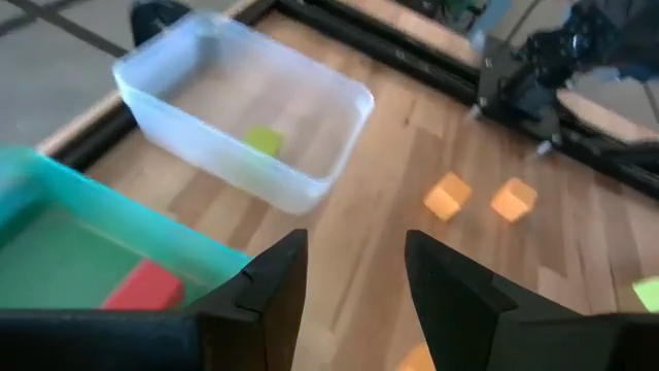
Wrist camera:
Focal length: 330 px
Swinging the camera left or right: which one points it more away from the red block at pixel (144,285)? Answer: right
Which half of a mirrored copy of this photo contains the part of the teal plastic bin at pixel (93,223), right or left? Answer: right
